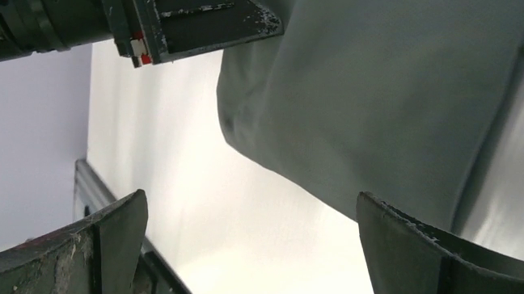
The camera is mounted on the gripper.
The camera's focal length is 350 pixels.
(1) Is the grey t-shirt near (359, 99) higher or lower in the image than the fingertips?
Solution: The grey t-shirt near (359, 99) is higher in the image.
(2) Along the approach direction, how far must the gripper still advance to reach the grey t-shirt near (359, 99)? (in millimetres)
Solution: The grey t-shirt near (359, 99) is 76 mm ahead.
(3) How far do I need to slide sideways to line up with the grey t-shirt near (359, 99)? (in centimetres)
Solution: Roughly 6.3 cm right for the grey t-shirt near (359, 99).
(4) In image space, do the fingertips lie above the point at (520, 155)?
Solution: No.
